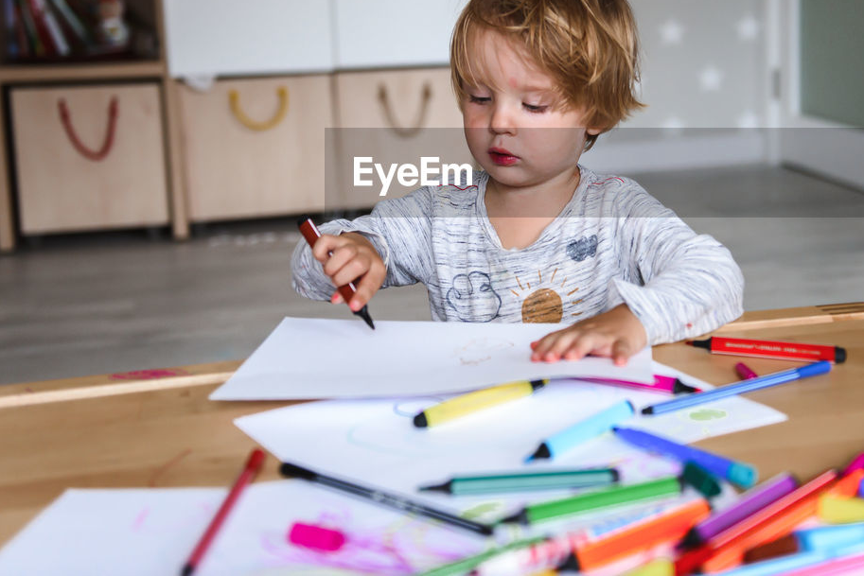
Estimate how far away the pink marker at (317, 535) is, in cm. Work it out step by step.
Edge pixels: (288, 530), (345, 544)
Physical span parallel to the image plane ≈ 2.2 cm
Span in the image = √((345 - 288)² + (544 - 530)²) = 59 px
Focal length ≈ 1000 px
Distance = focal length · physical span / span in the image = 1000 · 2.2 / 59 = 37.3 cm
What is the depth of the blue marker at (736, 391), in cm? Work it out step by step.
Edge pixels: (641, 412), (833, 365)
Physical span parallel to the image plane ≈ 10.3 cm
Span in the image = √((833 - 641)² + (412 - 365)²) = 198 px
Distance = focal length · physical span / span in the image = 1000 · 10.3 / 198 = 52.0 cm
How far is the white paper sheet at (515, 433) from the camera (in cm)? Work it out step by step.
Edge pixels: (271, 454), (786, 419)
Physical span parallel to the image plane ≈ 24.8 cm
Span in the image = √((786 - 271)² + (454 - 419)²) = 516 px
Distance = focal length · physical span / span in the image = 1000 · 24.8 / 516 = 48.1 cm
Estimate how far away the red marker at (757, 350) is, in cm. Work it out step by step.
Edge pixels: (688, 343), (846, 355)
Physical span parallel to the image plane ≈ 9.3 cm
Span in the image = √((846 - 688)² + (355 - 343)²) = 158 px
Distance = focal length · physical span / span in the image = 1000 · 9.3 / 158 = 58.9 cm
